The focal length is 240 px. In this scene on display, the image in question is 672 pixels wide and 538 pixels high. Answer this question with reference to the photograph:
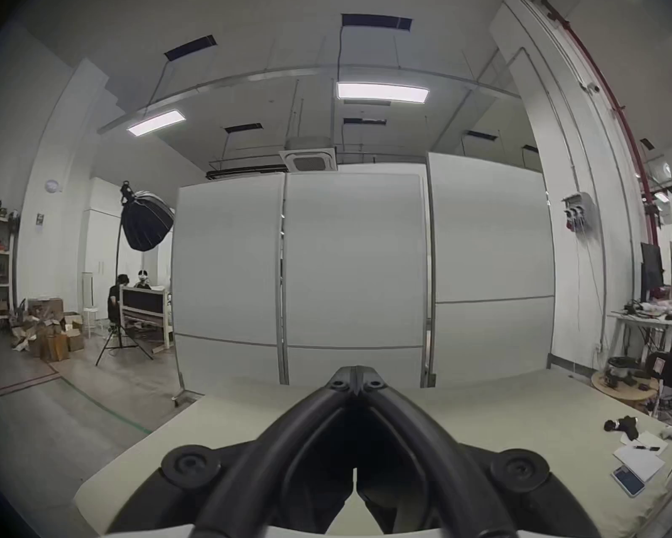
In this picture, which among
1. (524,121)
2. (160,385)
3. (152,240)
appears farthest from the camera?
(524,121)

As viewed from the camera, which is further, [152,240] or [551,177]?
[152,240]

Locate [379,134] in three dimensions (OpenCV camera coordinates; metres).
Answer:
(1.338, -4.318, 6.844)

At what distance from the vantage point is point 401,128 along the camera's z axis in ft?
21.01

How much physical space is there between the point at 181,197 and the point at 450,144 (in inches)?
282.36

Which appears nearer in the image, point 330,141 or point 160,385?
point 160,385

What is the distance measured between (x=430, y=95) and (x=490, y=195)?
17.048 feet

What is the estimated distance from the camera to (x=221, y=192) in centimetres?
167.8

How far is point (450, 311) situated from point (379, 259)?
618 millimetres

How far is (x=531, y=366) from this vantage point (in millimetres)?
1435

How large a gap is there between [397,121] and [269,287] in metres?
6.73

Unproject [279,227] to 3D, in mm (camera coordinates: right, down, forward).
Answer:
(-398, -285, 1627)

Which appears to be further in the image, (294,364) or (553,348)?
(553,348)

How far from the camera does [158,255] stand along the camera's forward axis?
5.56 meters

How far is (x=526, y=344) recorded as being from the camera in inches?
57.15

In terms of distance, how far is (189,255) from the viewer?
1.68m

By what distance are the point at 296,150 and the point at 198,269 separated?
3.43m

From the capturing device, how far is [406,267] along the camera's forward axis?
155.7 cm

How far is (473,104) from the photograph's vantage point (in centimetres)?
423.2

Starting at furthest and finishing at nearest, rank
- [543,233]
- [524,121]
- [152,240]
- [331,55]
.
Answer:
1. [524,121]
2. [331,55]
3. [152,240]
4. [543,233]

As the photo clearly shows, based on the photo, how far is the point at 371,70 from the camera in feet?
9.86

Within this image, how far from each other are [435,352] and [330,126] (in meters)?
6.68

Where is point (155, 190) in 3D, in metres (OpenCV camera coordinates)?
(-5.873, -2.483, 6.118)
